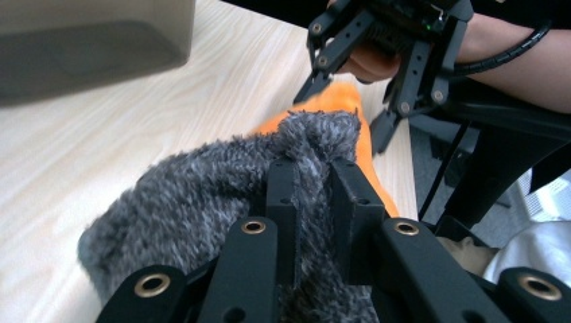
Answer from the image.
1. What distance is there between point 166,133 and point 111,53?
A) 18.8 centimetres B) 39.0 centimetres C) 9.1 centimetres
C
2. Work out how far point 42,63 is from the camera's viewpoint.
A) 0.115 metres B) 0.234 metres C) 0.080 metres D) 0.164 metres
B
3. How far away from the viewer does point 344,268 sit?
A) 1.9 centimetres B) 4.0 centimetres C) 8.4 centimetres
C
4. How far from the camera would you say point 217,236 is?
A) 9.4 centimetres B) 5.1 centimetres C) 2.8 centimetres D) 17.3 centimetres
A
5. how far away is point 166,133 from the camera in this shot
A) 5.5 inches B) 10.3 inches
B
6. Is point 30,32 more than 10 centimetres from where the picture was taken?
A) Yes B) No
A
